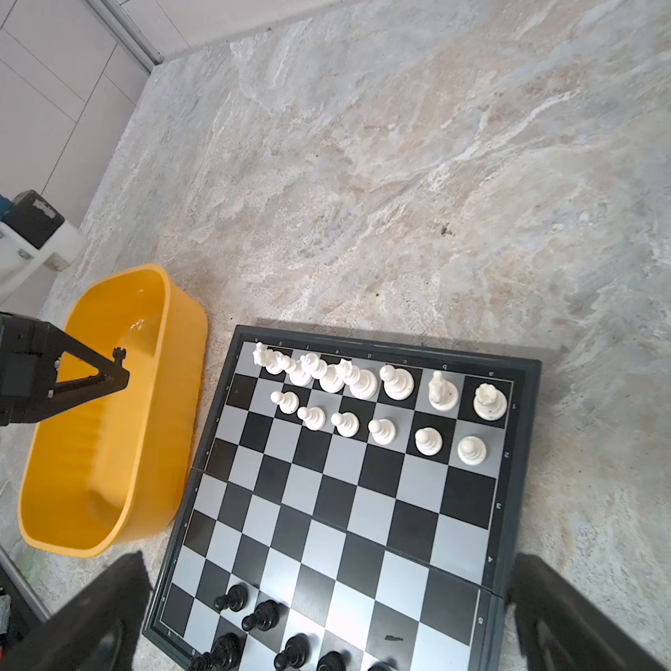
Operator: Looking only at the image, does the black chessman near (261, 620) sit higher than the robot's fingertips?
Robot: No.
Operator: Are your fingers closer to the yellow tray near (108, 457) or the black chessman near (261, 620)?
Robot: The black chessman.
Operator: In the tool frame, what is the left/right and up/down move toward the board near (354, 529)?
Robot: Right by 0.8 in, down by 4.6 in.
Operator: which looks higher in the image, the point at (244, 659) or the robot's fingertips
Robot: The robot's fingertips.
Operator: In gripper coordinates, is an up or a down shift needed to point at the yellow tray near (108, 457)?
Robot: Down.
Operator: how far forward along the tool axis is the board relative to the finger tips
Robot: 4.4 in.
